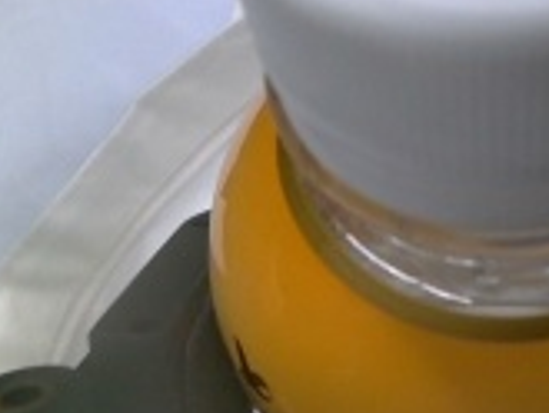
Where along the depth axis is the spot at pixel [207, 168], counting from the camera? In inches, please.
9.2 in

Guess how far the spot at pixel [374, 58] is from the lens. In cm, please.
4.1 cm

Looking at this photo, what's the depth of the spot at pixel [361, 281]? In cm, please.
6.3 cm

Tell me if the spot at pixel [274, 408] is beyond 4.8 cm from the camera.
yes

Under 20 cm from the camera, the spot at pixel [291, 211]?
yes

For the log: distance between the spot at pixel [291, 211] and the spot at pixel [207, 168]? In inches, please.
6.6 in

